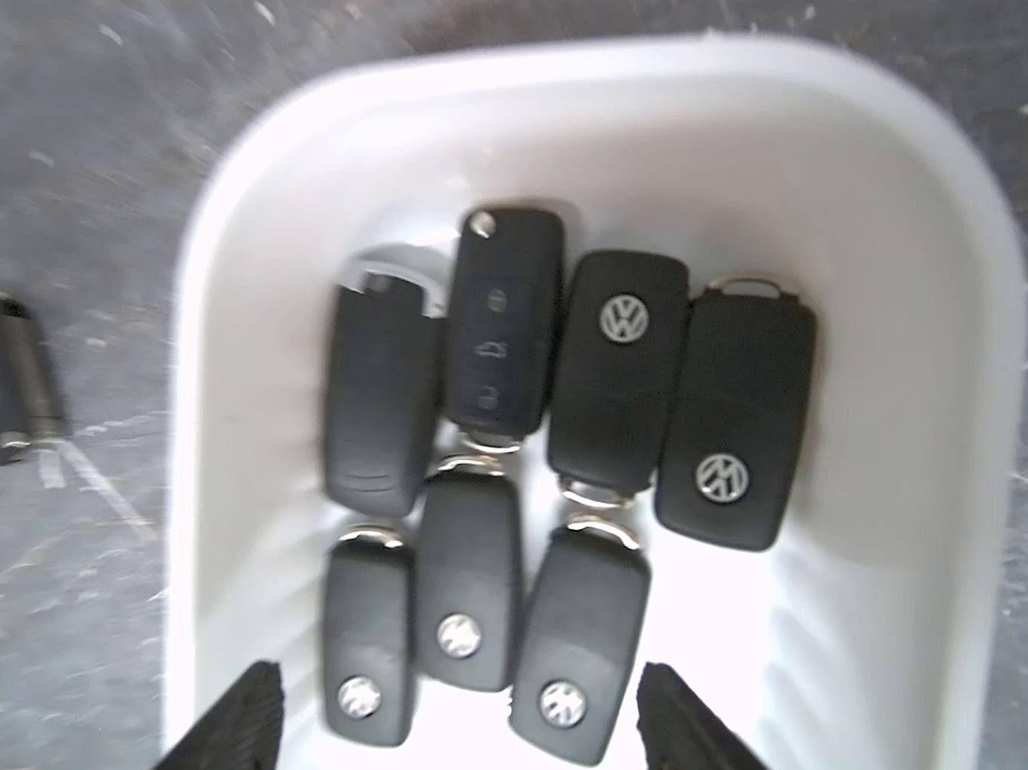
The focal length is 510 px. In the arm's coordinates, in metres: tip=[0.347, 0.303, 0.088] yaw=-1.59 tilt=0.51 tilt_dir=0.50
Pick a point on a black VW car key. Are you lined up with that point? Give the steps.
Black VW car key: pixel (386, 347)
Going straight down, the gripper lands at: (524, 571)
Gap right in the picture ≈ -0.043 m
Gap up in the picture ≈ 0.064 m
Picture right, in the arm's axes = (cos(yaw), sin(yaw)) = (cos(-1.59), sin(-1.59)) = (-0.019, -1.000)
Picture up, in the arm's axes = (-sin(yaw), cos(yaw)) = (1.000, -0.019)
Move = gap right × picture right + gap up × picture up = -0.043 × (-0.019, -1.000) + 0.064 × (1.000, -0.019) = (0.065, 0.042) m
Goal = tip + move = (0.347, 0.303) + (0.065, 0.042) = (0.412, 0.345) m
Length of the move = √(0.065² + 0.042²) = 0.077 m
Lined up (within 0.02 m)? 0.077 ≥ 0.02, so no
